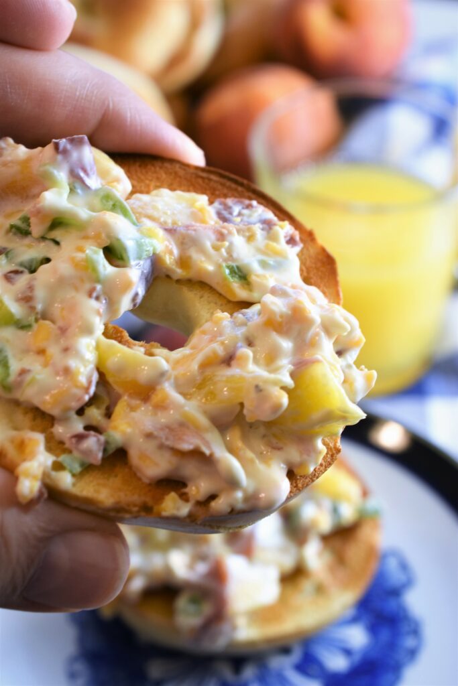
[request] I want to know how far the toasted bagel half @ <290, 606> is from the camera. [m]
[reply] ~0.378 m
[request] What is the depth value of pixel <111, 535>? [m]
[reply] ~0.270 m
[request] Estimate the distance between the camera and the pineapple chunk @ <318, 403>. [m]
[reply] ~0.249 m
